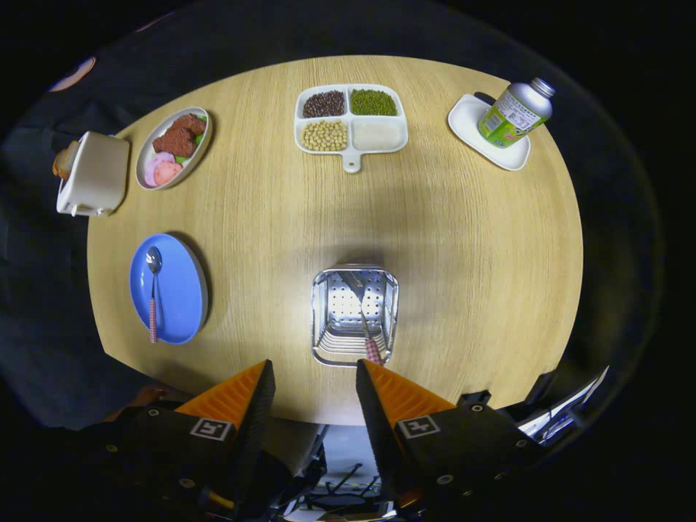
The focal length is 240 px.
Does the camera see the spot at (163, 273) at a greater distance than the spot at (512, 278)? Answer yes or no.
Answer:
Yes.
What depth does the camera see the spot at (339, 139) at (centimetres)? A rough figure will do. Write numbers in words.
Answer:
Twenty-eight centimetres.
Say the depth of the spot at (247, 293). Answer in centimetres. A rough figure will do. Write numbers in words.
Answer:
Thirty-one centimetres.
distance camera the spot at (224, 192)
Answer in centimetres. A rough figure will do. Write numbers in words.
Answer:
Thirty-one centimetres.
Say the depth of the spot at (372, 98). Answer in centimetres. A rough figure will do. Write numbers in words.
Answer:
Twenty-seven centimetres.
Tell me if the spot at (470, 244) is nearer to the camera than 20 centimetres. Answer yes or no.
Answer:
No.
